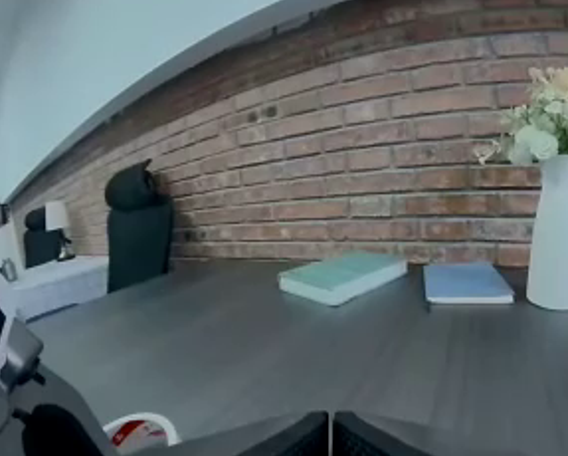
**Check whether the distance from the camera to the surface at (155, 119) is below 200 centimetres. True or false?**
True

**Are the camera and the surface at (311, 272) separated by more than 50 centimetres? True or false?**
True

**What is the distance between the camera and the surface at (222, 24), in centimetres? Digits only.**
76.2

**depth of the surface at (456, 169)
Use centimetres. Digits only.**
60.7

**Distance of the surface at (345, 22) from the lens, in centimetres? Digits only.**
70.5

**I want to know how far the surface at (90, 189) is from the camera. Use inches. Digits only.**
65.3

